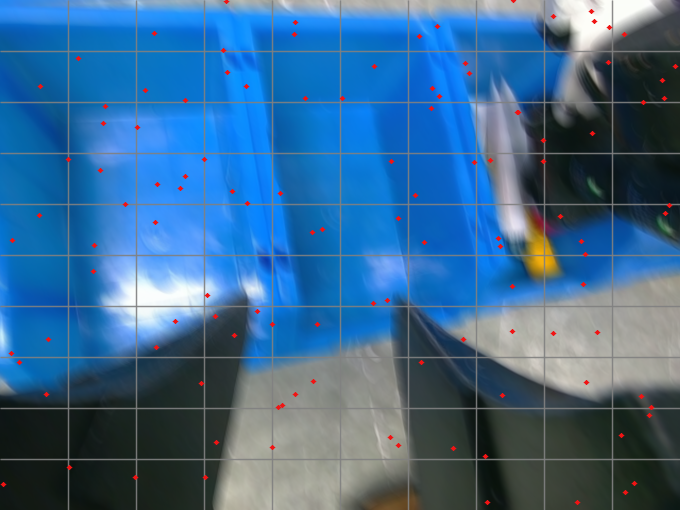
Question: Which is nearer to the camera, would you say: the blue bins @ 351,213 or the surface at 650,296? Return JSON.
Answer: {"result": "blue bins @ 351,213"}

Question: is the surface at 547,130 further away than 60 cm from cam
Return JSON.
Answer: {"result": false}

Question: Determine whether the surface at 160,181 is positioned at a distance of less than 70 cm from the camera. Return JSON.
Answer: {"result": true}

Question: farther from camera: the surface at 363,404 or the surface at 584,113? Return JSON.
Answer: {"result": "surface at 363,404"}

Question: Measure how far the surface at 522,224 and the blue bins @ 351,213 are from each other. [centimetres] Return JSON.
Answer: {"result_cm": 16.4}

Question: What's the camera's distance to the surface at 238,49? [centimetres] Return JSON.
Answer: {"result_cm": 27.2}

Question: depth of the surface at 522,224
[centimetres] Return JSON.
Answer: {"result_cm": 39.6}

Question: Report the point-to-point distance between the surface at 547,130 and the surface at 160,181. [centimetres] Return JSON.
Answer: {"result_cm": 30.3}

